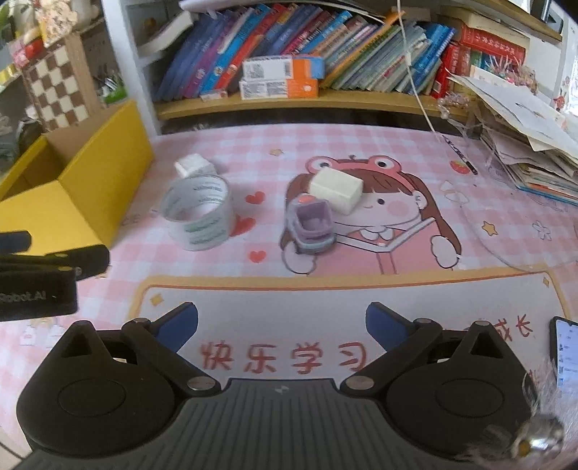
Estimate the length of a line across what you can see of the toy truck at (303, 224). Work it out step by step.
Actual span ≈ 4.9 cm
Edges: (285, 228), (332, 219)
Span in the image = √((332 − 285)² + (228 − 219)²) = 48 px
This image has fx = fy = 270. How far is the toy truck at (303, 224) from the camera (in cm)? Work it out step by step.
Distance from the camera = focal length × actual span ÷ span in the image = 270 × 4.9 ÷ 48 = 27.6 cm
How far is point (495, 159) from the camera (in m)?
0.38
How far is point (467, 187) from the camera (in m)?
0.33
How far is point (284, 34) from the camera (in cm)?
41.0
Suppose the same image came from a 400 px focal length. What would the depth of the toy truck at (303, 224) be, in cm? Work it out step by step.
Distance from the camera = focal length × actual span ÷ span in the image = 400 × 4.9 ÷ 48 = 40.8 cm
